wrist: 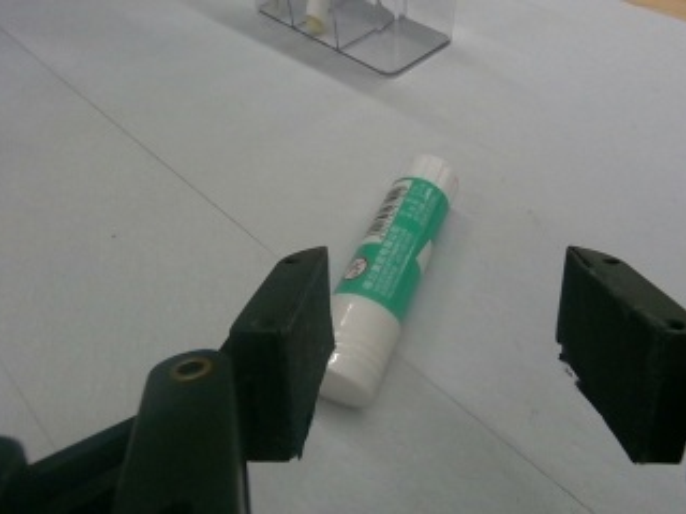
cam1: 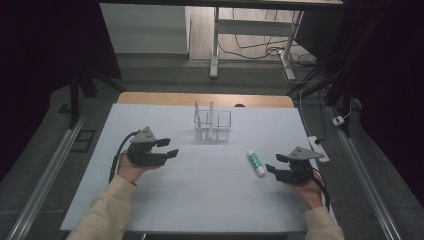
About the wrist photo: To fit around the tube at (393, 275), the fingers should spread 2cm.
